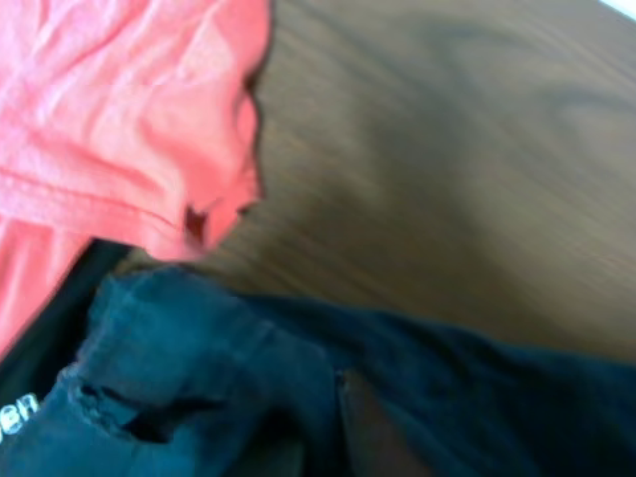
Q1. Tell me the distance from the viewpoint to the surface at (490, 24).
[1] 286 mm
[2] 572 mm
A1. 1

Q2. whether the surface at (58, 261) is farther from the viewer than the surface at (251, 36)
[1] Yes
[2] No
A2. 2

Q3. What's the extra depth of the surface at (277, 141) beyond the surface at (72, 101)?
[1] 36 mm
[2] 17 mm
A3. 1

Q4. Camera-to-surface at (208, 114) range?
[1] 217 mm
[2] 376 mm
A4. 1

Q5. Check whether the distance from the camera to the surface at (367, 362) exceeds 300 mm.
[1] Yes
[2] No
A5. 2

